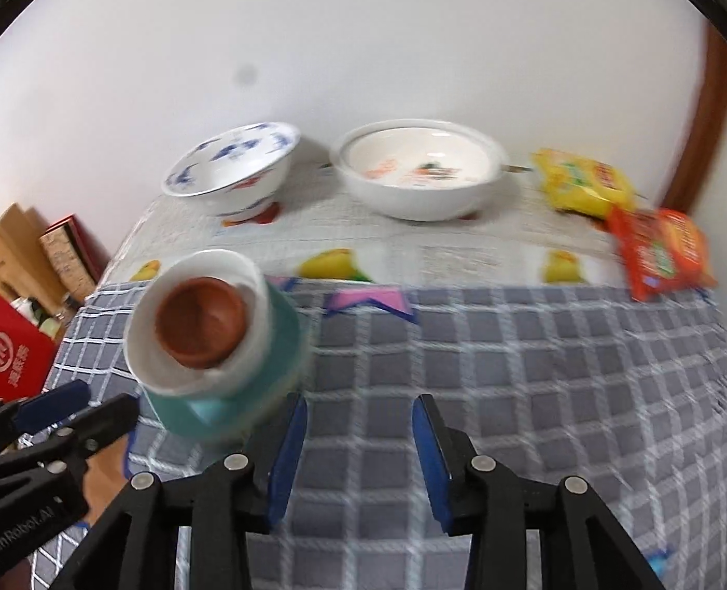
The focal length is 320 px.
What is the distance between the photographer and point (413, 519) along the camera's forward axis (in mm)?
169

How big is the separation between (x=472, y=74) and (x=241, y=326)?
423 mm

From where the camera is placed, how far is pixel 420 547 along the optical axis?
15.8cm

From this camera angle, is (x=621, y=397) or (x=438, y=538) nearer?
(x=438, y=538)

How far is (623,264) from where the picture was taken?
11.60 inches

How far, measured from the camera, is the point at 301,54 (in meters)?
0.333

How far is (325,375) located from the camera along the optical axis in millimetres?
244

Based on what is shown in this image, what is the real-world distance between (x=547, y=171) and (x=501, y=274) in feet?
0.648

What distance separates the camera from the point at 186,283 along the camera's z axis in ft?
0.739

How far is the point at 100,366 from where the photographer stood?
25.2cm

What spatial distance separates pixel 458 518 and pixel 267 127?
1.569ft

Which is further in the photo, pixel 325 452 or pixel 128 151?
pixel 128 151

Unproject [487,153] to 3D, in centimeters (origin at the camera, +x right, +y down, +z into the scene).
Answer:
(15.2, -17.8, 34.7)

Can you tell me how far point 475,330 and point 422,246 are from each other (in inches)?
4.17

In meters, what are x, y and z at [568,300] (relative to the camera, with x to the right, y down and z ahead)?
(0.203, 0.002, 0.270)

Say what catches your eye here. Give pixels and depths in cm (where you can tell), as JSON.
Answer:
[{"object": "red box", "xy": [1, 351]}, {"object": "yellow snack packet", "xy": [585, 186], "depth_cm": 32.3}]

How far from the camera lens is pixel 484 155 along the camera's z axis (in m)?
0.352
